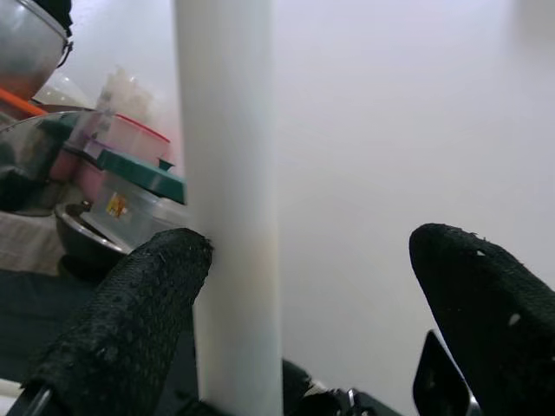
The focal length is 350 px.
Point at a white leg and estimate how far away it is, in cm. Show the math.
Position in the image: (229, 217)
Edges: (188, 209), (276, 206)
Size in the image = √((276 − 188)² + (209 − 206)²) = 88 px
True size ≈ 2.7 cm
Depth = focal length × true size / size in the image = 350 × 2.7 / 88 = 10.7 cm
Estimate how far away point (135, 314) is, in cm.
6.1
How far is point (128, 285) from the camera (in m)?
0.066
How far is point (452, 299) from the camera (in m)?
0.081
